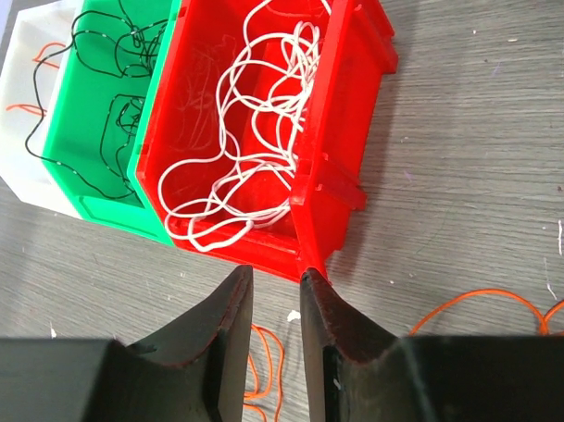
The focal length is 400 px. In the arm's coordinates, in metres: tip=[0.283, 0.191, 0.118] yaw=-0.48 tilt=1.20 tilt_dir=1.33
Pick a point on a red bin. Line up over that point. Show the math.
Red bin: pixel (330, 175)
Where the gripper would land: (371, 295)
Error right in the picture ≈ 0.004 m
Error up in the picture ≈ 0.055 m
Picture right, in the arm's axes = (cos(yaw), sin(yaw)) = (cos(-0.48), sin(-0.48)) = (0.887, -0.462)
Picture up, in the arm's axes = (-sin(yaw), cos(yaw)) = (0.462, 0.887)
Move = error right × picture right + error up × picture up = 0.004 × (0.887, -0.462) + 0.055 × (0.462, 0.887) = (0.029, 0.047) m
Goal = tip + move = (0.283, 0.191) + (0.029, 0.047) = (0.312, 0.238) m
Distance to move = √(0.029² + 0.047²) = 0.055 m
Lined up already (within 0.02 m)? 0.055 ≥ 0.02, so no
